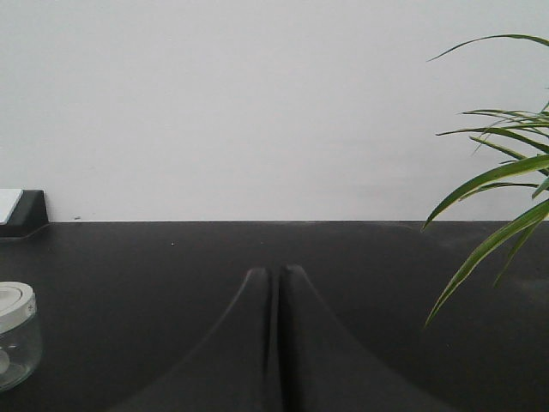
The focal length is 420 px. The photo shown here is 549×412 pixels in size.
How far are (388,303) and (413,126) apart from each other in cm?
41.0

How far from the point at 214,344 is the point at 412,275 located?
59.9cm

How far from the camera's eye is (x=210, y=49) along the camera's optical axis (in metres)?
0.776

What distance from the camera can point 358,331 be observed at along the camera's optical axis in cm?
48.9

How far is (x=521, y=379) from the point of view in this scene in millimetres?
412

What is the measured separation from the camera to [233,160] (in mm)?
835

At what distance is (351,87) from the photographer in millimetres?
804

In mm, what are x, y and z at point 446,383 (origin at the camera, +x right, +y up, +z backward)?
(161, -185, -407)

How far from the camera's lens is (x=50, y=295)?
1.856 ft

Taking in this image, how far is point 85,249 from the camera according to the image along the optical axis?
71.8 cm

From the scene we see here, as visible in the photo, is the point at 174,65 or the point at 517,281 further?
the point at 174,65

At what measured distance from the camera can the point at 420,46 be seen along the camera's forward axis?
78.9cm

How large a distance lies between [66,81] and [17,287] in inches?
19.68

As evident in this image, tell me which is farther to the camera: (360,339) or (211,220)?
(211,220)

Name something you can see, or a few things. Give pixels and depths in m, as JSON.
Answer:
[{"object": "glassware", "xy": [15, 336], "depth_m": 0.377}, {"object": "striped green plant", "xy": [499, 173], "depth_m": 0.485}, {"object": "outlet box", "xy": [21, 209], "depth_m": 0.796}]

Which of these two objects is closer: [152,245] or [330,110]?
[152,245]

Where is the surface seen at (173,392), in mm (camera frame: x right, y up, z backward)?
(-15, -30, -63)

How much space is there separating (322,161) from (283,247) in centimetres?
21.2
